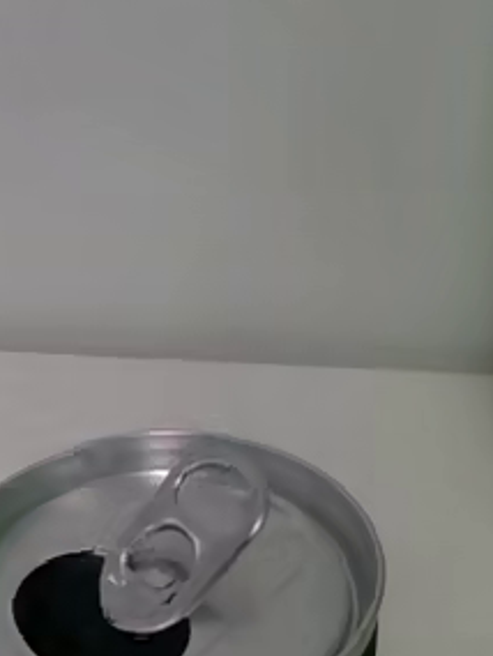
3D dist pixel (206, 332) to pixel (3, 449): 8 cm
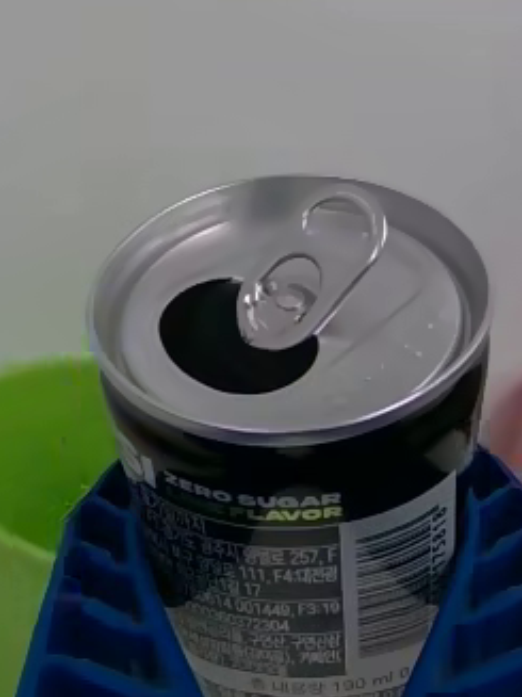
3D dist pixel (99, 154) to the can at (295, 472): 32 cm
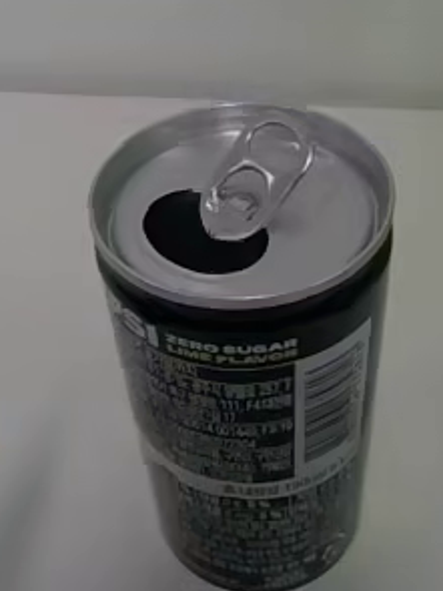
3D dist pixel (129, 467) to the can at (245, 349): 11 cm
